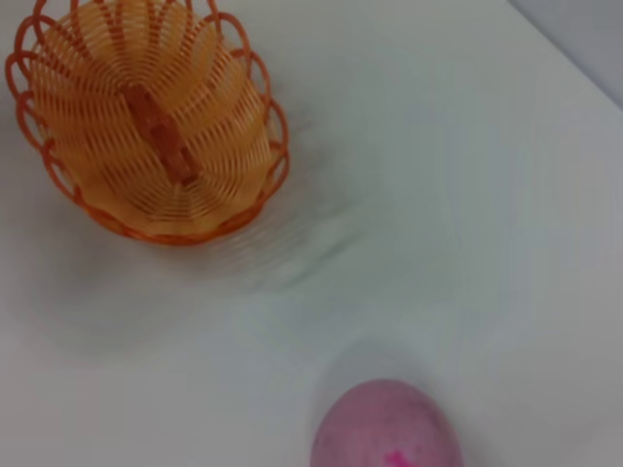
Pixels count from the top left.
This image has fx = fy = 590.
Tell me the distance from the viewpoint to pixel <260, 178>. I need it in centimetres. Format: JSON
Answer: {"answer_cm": 31}
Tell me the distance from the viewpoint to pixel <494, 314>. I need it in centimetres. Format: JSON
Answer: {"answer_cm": 31}
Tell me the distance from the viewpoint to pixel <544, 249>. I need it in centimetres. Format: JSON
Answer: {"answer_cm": 33}
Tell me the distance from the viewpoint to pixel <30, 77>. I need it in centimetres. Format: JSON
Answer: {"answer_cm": 33}
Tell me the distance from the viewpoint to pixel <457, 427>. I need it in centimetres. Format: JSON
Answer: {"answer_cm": 28}
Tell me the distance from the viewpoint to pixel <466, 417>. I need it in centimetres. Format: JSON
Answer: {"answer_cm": 29}
